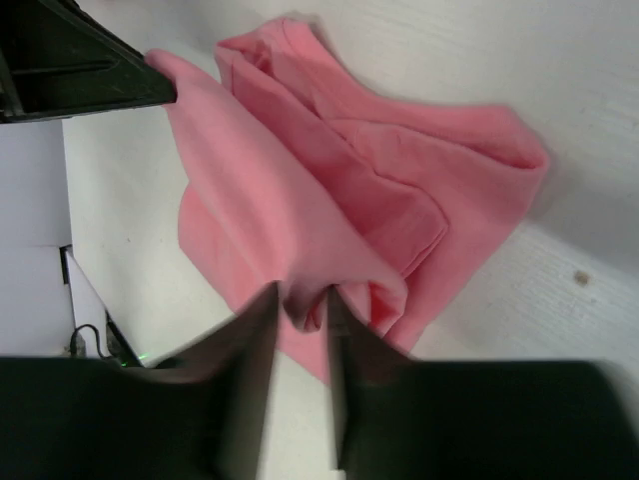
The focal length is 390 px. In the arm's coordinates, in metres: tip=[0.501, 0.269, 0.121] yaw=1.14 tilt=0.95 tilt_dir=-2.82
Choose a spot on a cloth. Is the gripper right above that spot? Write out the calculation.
Cloth: pixel (404, 209)
Spot straight below the gripper: (365, 267)
Error right in the image ≈ -0.007 m (measured in the arm's xy plane; from this camera angle, the point appears right of the landing spot)
Error up in the image ≈ 0.021 m
Image right, in the arm's axes = (cos(yaw), sin(yaw)) = (cos(1.14), sin(1.14)) = (0.418, 0.909)
Image up, in the arm's axes = (-sin(yaw), cos(yaw)) = (-0.909, 0.418)
Move = error right · image right + error up · image up = -0.007 · (0.418, 0.909) + 0.021 · (-0.909, 0.418) = (-0.022, 0.002) m
Target = tip + move = (0.501, 0.269) + (-0.022, 0.002) = (0.479, 0.271) m
Length of the move = √((-0.022)² + 0.002²) = 0.022 m
Lined up (within 0.02 m)? 0.022 ≥ 0.02, so no
